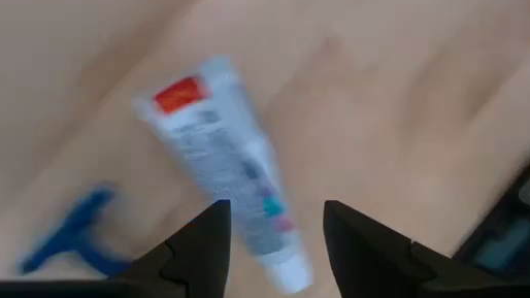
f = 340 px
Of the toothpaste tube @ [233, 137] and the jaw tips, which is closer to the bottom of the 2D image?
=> The jaw tips
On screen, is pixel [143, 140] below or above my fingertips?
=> Above
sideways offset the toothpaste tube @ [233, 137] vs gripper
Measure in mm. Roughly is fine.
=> Left 16 millimeters
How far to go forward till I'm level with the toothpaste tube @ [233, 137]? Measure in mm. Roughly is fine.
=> Roughly 23 millimeters
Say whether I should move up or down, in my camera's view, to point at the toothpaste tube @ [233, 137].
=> Up
